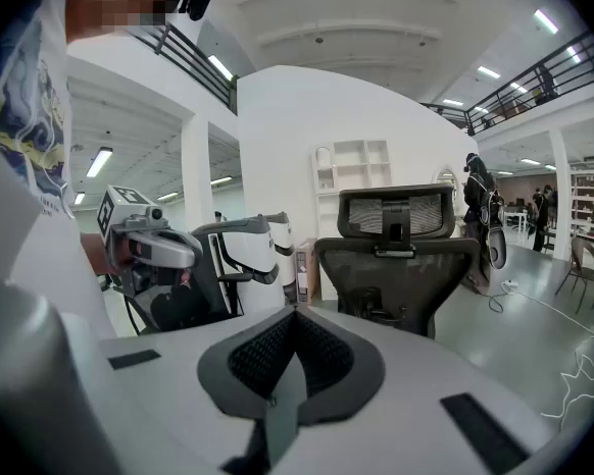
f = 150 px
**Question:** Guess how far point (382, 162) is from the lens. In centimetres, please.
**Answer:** about 161 cm

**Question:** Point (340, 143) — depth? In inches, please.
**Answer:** about 66 in

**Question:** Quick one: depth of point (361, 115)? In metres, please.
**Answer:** about 1.68 m

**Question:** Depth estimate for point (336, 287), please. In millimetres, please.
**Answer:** about 654 mm

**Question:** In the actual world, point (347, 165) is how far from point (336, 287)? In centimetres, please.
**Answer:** about 160 cm

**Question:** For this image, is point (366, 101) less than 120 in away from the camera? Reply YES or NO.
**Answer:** YES

